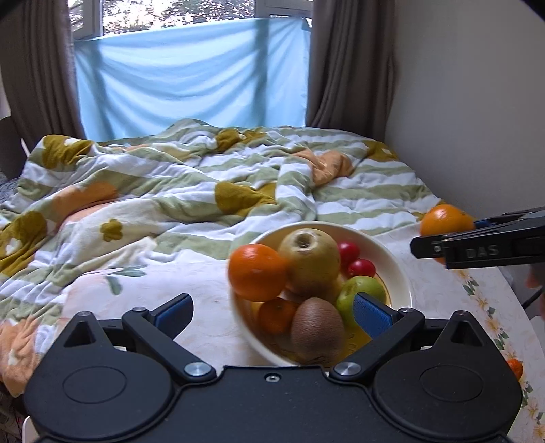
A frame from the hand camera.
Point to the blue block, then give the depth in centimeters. I'd need a view that shows the blue block, and this one doesn't.
distance pixel (277, 341) and the small tangerine seen at (276, 315)
Answer in a sentence. Measured point to point, pixel (277, 341) and the small tangerine seen at (276, 315) are 2.6 centimeters apart.
